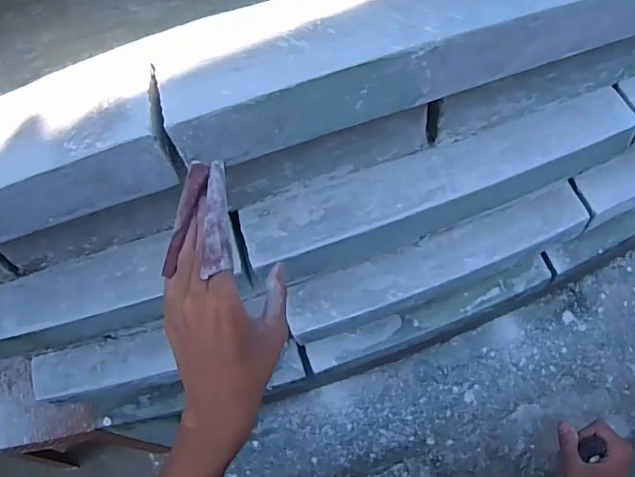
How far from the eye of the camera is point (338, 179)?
65.8cm

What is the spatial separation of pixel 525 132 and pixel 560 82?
0.089 m

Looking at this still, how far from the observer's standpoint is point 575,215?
2.852ft

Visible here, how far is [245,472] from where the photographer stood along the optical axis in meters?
1.417

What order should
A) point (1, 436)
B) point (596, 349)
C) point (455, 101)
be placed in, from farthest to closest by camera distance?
point (596, 349)
point (1, 436)
point (455, 101)

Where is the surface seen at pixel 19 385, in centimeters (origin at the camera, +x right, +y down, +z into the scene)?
(-84.2, 45.6, 121.8)

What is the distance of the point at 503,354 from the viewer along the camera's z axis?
1.495m

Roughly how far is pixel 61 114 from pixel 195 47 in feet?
0.454

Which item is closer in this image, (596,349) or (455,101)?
(455,101)

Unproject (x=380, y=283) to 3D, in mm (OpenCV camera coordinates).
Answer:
(108, 80, 870)

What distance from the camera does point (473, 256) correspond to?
2.850 feet

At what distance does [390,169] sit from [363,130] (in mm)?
87

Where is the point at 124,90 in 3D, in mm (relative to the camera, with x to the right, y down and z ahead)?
(-171, -124, 403)

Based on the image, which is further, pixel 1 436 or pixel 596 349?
pixel 596 349

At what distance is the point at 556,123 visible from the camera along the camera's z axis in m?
0.638

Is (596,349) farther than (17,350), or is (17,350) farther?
(596,349)

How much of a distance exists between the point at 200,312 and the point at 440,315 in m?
0.841

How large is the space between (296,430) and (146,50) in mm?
1284

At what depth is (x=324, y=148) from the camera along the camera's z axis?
60.1cm

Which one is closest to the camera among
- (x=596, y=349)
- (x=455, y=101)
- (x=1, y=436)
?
(x=455, y=101)

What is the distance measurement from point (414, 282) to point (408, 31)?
1.797 feet

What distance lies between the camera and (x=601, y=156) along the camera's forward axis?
34.71 inches

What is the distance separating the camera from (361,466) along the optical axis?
1.400 meters
